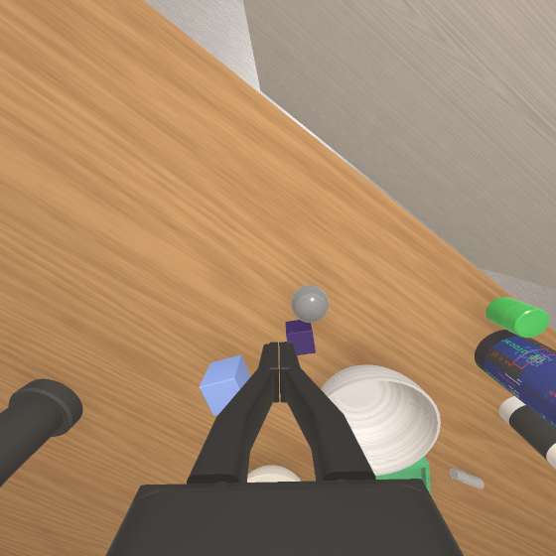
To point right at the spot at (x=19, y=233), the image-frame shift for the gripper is up.
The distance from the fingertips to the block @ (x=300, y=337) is 11.3 cm.
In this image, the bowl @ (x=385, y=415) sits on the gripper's right.
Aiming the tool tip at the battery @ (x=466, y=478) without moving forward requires 29.0 cm to the right and 29.9 cm down.
